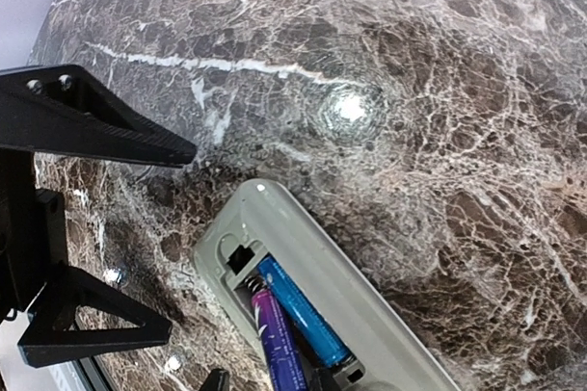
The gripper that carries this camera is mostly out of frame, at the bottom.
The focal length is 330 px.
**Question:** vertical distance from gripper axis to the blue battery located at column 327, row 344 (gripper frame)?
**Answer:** 0.9 cm up

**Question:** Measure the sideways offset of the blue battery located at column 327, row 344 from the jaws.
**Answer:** 1.8 cm right

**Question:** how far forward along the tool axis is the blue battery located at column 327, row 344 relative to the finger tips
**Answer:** 0.9 cm

